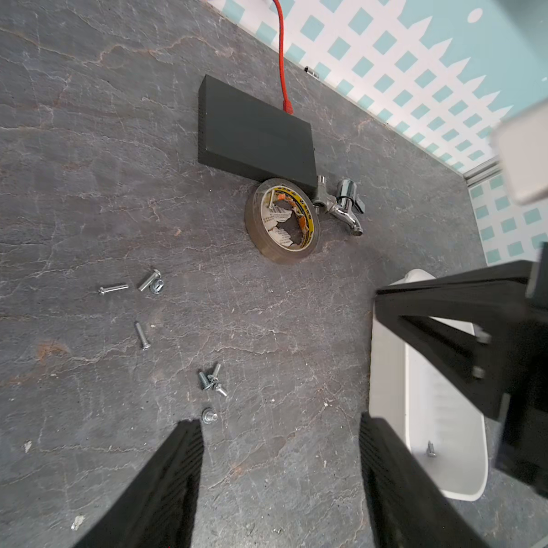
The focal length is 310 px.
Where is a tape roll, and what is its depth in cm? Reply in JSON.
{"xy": [283, 227], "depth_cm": 38.5}
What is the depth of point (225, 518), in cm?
25.6
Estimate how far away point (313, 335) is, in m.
0.364
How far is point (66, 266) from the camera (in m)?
0.246
